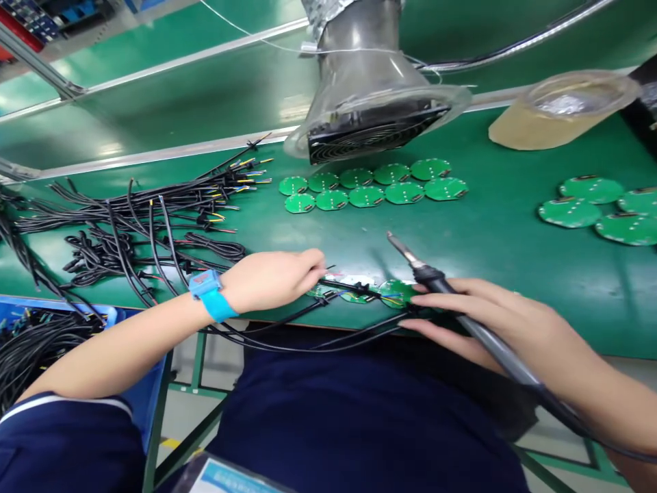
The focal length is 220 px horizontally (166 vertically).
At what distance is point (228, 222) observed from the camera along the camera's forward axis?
1.038 feet

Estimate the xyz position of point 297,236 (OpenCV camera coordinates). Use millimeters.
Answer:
(-43, -19, 313)

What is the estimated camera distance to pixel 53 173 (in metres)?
0.364

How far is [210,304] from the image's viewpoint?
0.157 m

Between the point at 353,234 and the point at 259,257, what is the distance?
0.153 metres

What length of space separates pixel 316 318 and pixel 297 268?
0.114 metres

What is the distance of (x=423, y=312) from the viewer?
0.881ft

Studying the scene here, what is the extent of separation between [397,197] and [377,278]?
14.7cm

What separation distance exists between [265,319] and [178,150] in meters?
0.464

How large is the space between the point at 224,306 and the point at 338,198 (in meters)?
0.254

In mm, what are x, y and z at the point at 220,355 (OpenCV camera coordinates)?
(-490, 693, 918)

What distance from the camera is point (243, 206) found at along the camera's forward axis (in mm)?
330

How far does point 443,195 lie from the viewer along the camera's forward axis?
0.341m

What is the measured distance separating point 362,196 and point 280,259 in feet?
0.624

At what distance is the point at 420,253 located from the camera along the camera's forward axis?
0.316 m

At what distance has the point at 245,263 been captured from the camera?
0.199 m

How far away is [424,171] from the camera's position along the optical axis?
0.354 metres

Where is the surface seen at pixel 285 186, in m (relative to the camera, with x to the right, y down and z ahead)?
(-0.067, -0.126, 0.342)
